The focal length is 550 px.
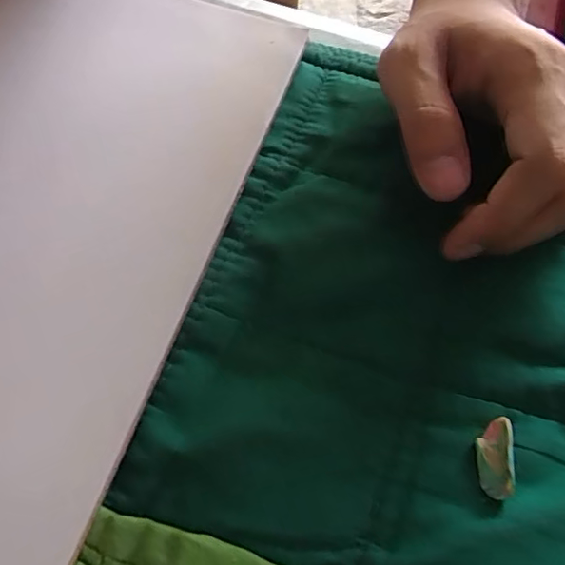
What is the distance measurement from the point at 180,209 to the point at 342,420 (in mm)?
110

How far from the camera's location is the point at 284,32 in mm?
287

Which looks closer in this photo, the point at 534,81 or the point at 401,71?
the point at 534,81

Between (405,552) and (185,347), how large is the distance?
0.108 m

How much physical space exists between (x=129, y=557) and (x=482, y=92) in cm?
20.7

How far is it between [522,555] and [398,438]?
2.07 inches

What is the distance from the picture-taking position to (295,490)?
0.629ft

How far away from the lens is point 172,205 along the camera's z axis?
9.29 inches

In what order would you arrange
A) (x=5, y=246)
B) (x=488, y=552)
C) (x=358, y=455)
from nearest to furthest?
1. (x=488, y=552)
2. (x=358, y=455)
3. (x=5, y=246)

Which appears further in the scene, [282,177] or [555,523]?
[282,177]

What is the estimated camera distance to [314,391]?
0.688 feet

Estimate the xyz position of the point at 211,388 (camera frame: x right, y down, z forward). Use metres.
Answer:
(-0.027, 0.041, 0.210)

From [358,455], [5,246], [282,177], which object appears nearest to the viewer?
[358,455]

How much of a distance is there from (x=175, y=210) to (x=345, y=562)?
15.0 cm

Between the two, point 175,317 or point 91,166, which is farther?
point 91,166

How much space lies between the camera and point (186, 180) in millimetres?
242

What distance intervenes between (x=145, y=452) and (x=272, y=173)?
0.134 metres

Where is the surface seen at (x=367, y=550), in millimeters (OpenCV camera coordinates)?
(29, 90, 184)

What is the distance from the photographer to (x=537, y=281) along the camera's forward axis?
0.223 metres

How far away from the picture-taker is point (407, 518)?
186 millimetres

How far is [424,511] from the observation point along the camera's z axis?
0.187 metres

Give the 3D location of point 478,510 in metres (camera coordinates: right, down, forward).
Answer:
(0.066, 0.077, 0.186)

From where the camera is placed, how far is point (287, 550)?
0.597ft
